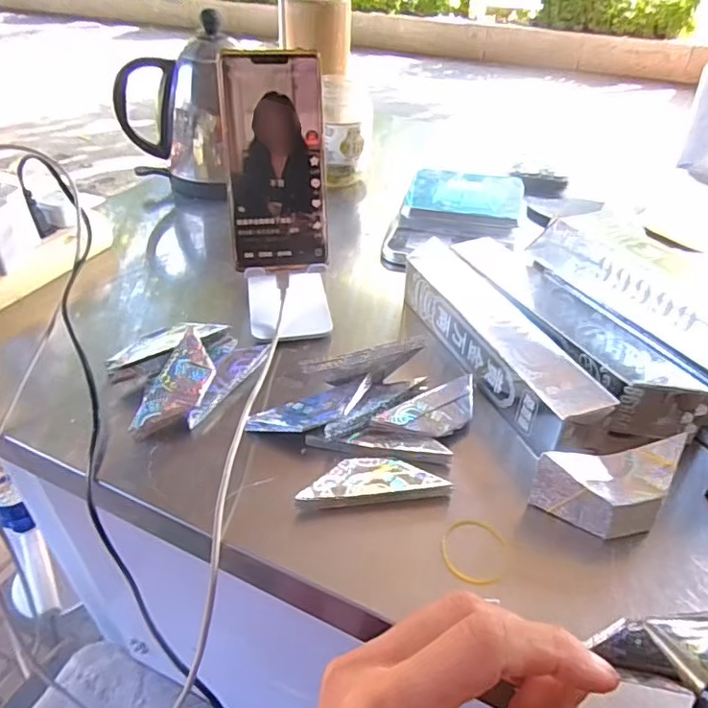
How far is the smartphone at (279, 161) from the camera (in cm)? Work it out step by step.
Opposite edges: (268, 49), (277, 271)
True size across the view: about 16.6 cm
Size in the image = sqrt((277 - 268)^2 + (271 - 49)^2) = 222 px
Focal length: about 550 px
Depth = focal length * true size / size in the image = 550 * 16.6 / 222 = 41.1 cm
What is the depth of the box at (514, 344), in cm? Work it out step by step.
Opposite edges: (410, 254), (618, 441)
True size across the view: about 20.4 cm
Size in the image = sqrt((618 - 410)^2 + (441 - 254)^2) = 280 px
Depth = focal length * true size / size in the image = 550 * 20.4 / 280 = 40.1 cm
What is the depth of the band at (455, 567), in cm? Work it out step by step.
Opposite edges: (473, 519), (473, 585)
True size across the view: about 3.5 cm
Size in the image = 585 - 519 = 66 px
Depth = focal length * true size / size in the image = 550 * 3.5 / 66 = 29.2 cm
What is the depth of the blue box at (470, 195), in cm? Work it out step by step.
Opposite edges: (406, 194), (524, 205)
True size across the view: about 12.6 cm
Size in the image = sqrt((524 - 406)^2 + (205 - 194)^2) = 119 px
Depth = focal length * true size / size in the image = 550 * 12.6 / 119 = 58.2 cm
